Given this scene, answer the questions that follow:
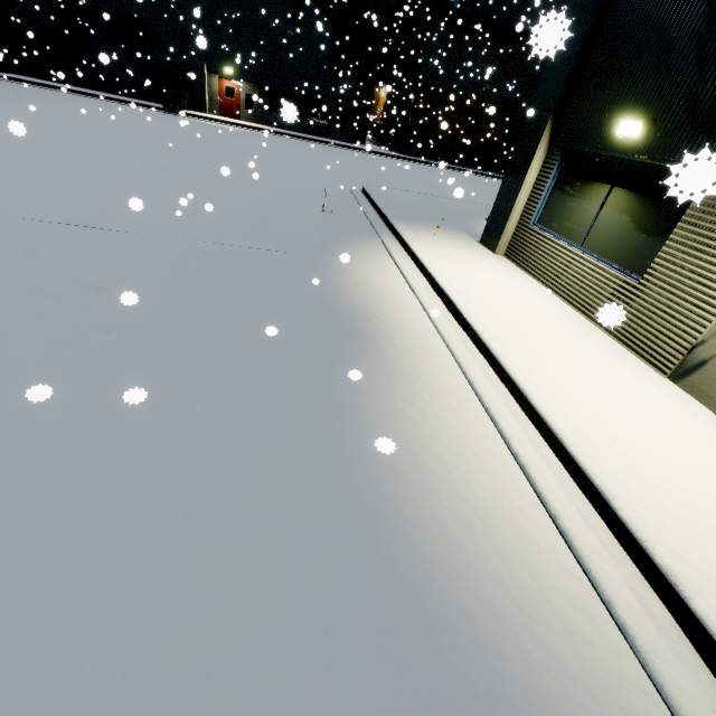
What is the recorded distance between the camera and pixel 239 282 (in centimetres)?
551

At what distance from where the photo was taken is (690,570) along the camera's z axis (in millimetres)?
2496

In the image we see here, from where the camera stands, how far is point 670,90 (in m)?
5.12

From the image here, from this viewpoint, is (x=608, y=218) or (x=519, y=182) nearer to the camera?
(x=608, y=218)

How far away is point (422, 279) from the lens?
6.91 metres

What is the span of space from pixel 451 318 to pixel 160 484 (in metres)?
4.54

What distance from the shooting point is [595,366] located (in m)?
4.86

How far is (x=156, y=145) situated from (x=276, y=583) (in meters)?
16.4

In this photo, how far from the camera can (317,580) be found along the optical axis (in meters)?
2.28

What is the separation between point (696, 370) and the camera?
4.63 meters

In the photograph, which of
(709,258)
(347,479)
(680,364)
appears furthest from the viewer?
(680,364)

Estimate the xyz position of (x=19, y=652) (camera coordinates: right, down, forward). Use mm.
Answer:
(-1664, 1450, 1761)

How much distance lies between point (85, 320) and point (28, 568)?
2.81 m

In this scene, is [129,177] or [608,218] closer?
[608,218]

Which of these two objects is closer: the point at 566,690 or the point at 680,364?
the point at 566,690

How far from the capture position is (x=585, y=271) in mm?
6348

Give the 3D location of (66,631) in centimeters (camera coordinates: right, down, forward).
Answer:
(-151, 142, 186)

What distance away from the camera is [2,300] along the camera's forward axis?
13.3ft

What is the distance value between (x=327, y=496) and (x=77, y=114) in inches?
867

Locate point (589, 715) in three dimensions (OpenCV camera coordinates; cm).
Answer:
(128, 197, 198)

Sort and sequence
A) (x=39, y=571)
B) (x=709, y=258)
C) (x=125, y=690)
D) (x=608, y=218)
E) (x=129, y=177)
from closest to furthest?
(x=125, y=690), (x=39, y=571), (x=709, y=258), (x=608, y=218), (x=129, y=177)

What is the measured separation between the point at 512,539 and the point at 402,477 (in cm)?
95

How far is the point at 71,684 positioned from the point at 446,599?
6.70 feet
